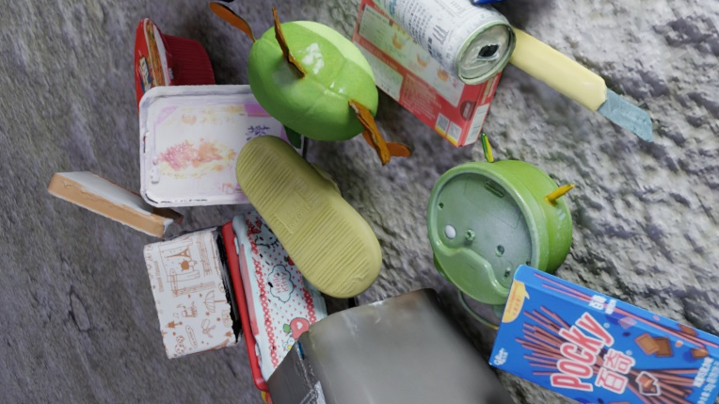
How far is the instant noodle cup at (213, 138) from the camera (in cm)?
92.3
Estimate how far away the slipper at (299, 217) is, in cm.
87.8
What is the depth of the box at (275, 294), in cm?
95.3
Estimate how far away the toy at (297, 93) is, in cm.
76.9
